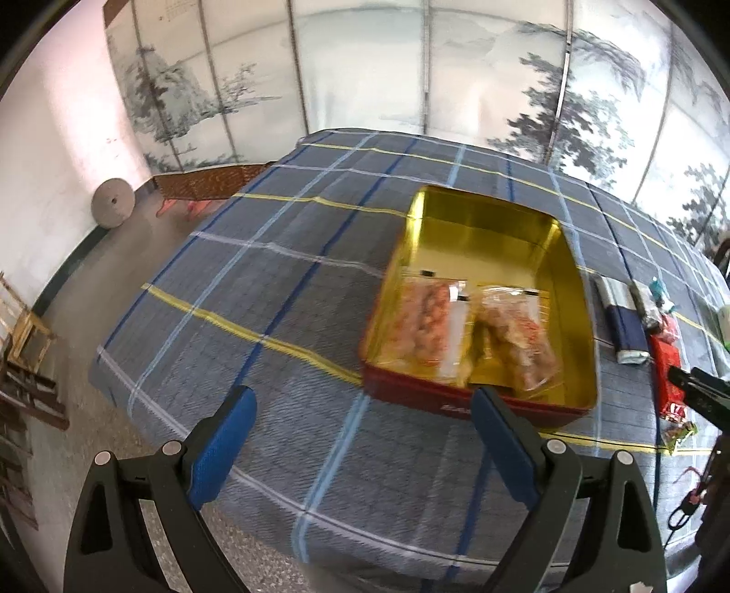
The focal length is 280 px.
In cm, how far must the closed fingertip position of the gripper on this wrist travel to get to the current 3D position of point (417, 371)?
6.7

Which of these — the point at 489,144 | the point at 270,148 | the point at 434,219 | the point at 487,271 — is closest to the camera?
the point at 487,271

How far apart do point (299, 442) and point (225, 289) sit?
0.609ft

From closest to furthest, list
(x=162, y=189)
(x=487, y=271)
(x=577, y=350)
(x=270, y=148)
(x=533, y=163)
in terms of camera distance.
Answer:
(x=577, y=350)
(x=487, y=271)
(x=533, y=163)
(x=270, y=148)
(x=162, y=189)

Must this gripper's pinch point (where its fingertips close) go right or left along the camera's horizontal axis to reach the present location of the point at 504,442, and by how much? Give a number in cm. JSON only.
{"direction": "right", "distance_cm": 4.5}

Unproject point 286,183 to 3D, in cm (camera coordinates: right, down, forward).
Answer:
(-12.8, -21.1, 42.2)

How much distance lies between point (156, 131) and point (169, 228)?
70.8 cm

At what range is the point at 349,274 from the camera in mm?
282

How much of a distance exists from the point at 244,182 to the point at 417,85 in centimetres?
107.0

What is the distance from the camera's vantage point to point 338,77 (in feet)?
2.65

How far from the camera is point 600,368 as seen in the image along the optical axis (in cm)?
19.8

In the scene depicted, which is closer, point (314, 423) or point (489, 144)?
point (314, 423)

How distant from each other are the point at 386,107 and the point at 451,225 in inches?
34.83

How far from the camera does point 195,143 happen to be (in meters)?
1.21

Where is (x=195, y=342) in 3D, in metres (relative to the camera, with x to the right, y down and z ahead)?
(-0.164, 0.032, 0.239)

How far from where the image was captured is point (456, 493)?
6.08 inches

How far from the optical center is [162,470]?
0.171 ft

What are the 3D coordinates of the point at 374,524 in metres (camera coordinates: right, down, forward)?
(0.007, 0.138, 0.143)

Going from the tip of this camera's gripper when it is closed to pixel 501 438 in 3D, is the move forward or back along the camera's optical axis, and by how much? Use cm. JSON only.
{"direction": "back", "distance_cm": 5.3}

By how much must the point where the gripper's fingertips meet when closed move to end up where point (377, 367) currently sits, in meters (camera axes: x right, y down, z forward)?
(0.008, 0.000, 0.035)

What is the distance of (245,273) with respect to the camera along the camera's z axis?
0.29 metres

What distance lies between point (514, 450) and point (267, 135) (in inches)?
56.98

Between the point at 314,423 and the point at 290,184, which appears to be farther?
the point at 290,184

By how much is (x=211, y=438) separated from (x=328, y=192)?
386 millimetres

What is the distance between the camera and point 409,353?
18.7cm

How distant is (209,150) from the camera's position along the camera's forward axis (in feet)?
4.05

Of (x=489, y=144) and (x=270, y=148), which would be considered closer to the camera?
(x=489, y=144)
